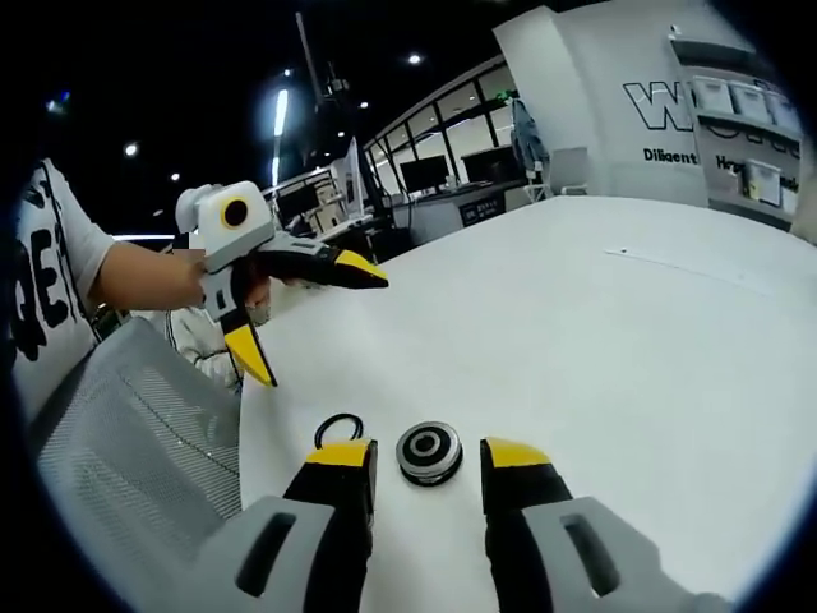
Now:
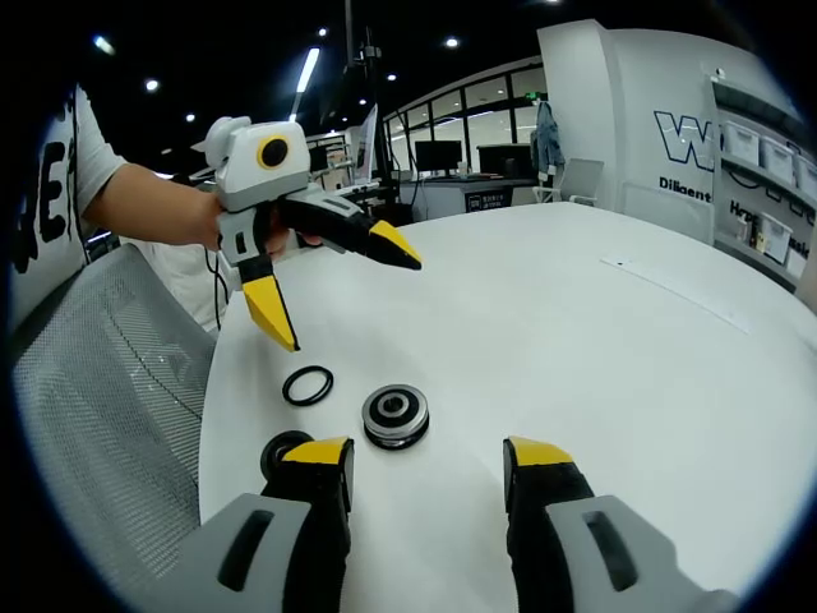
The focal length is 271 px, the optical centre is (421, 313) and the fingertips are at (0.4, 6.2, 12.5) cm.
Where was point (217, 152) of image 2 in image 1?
[188, 222]
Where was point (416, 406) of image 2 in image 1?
[448, 442]
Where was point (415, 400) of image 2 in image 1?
[446, 436]
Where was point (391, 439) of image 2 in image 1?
[427, 477]
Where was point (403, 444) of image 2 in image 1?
[439, 480]
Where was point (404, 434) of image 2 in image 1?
[439, 471]
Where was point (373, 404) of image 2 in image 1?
[405, 445]
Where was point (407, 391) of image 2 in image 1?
[437, 428]
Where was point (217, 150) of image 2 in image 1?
[187, 220]
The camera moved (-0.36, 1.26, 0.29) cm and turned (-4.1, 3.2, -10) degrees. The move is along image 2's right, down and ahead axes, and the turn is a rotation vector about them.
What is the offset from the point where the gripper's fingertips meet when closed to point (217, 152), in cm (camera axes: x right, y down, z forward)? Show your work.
In image 1: (188, 222)
Lens distortion: too large to triangulate
Depth by eye ≈ 13.6 cm
Right of the camera ≈ -15.9 cm
Down from the camera ≈ -12.6 cm
From the fingertips = (right, down, depth) − fingertips = (-15.9, -12.6, 13.6) − (0.4, 6.2, 12.5) = (-16.3, -18.8, 1.1) cm
Between the fingers? no
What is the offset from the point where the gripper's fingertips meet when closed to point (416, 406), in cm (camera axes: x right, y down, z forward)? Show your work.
In image 1: (448, 442)
Lens distortion: too large to triangulate
Depth by eye ≈ 16.0 cm
Right of the camera ≈ -0.3 cm
Down from the camera ≈ 5.8 cm
From the fingertips = (right, down, depth) − fingertips = (-0.3, 5.8, 16.0) − (0.4, 6.2, 12.5) = (-0.7, -0.4, 3.5) cm
Between the fingers? no
